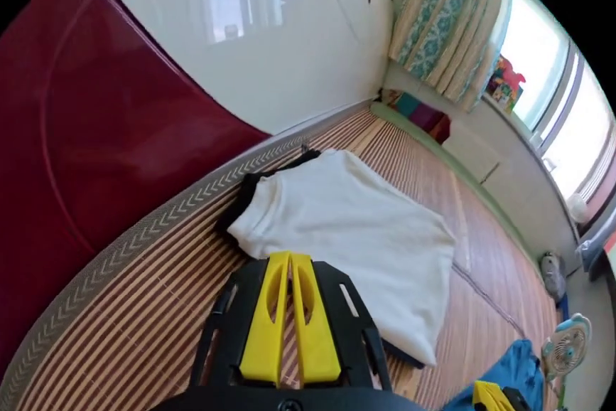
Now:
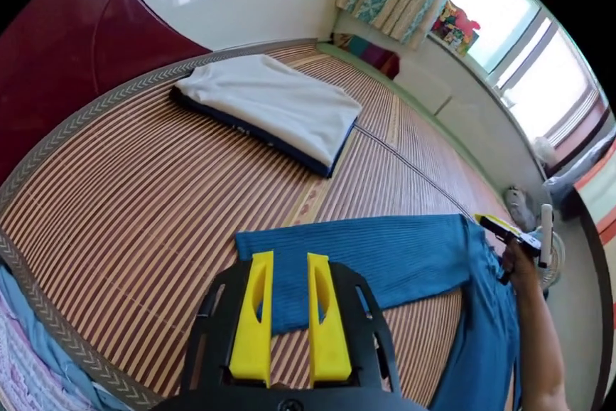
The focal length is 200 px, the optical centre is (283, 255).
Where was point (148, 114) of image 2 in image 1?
[205, 260]
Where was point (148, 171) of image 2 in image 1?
hidden
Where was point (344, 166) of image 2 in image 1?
hidden
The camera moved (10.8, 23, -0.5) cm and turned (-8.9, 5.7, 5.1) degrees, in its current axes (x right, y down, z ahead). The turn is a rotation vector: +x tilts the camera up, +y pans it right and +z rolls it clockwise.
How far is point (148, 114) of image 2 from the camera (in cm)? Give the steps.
Match in image 1: (205, 260)
Lens distortion: too large to triangulate
Depth by eye ≈ 25.7 cm
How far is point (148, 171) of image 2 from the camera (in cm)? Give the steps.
Match in image 1: hidden, so can't triangulate
Depth by eye ≈ 22.5 cm
